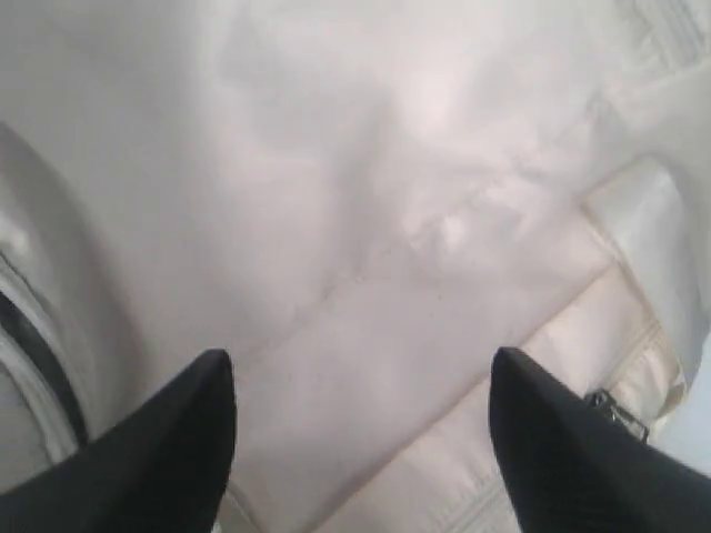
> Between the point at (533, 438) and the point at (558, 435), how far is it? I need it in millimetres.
10 millimetres
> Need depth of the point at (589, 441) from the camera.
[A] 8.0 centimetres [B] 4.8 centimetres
[A]
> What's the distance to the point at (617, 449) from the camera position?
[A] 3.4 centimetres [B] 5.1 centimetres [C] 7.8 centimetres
[C]
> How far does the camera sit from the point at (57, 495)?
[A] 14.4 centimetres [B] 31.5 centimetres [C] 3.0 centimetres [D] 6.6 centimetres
[D]
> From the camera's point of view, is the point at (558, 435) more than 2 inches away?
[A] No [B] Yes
[B]
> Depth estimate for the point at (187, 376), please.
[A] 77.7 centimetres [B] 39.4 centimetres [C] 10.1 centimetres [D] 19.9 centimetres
[C]
